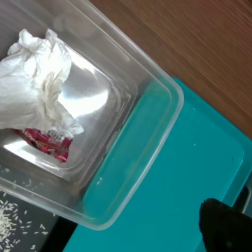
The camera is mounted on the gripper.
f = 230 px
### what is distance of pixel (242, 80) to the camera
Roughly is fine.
Approximately 47 centimeters.

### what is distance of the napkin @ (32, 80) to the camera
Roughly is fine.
Approximately 25 centimeters.

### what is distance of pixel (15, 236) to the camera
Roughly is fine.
Approximately 30 centimeters.

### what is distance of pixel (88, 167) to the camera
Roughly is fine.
Approximately 34 centimeters.

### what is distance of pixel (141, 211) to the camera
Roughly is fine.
Approximately 40 centimeters.

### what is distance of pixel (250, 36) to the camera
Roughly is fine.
Approximately 46 centimeters.

